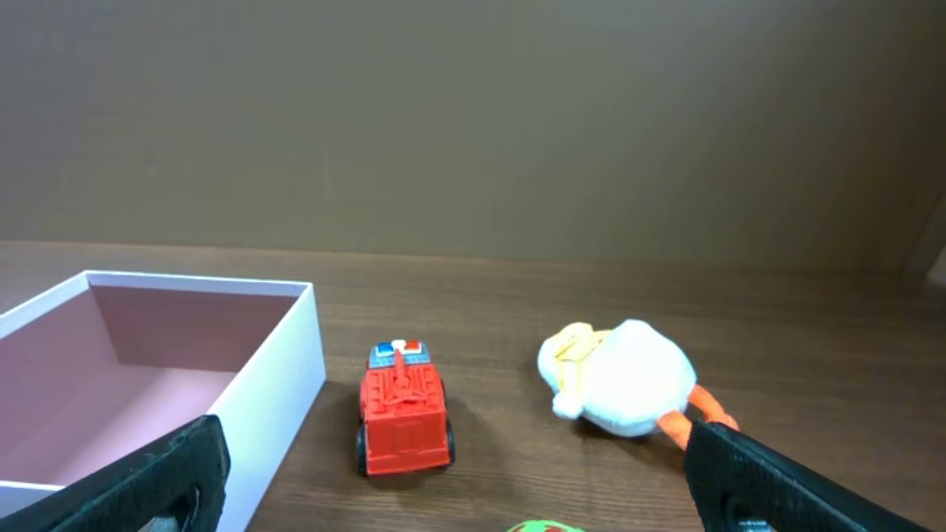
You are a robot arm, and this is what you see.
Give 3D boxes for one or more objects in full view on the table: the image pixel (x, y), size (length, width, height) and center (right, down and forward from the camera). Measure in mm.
1. red toy truck: [404, 426]; [67, 56, 68]; [-46, 101, 315] mm

